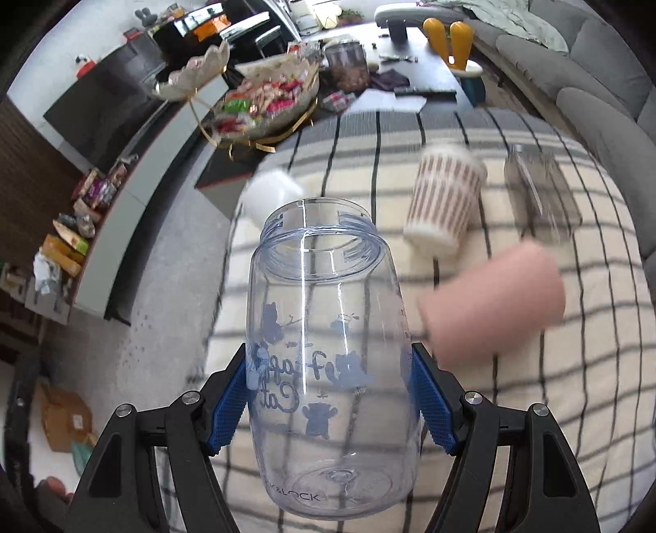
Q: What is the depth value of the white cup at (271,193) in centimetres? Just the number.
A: 22.6
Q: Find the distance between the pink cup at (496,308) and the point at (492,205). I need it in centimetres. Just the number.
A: 14.8
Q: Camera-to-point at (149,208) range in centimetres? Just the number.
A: 112.5
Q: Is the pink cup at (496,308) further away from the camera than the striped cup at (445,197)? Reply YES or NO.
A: NO.
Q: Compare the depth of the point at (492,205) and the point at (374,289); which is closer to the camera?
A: point at (374,289)
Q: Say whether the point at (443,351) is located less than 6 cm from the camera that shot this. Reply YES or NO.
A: NO.
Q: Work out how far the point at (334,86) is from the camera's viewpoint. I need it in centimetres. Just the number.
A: 53.7
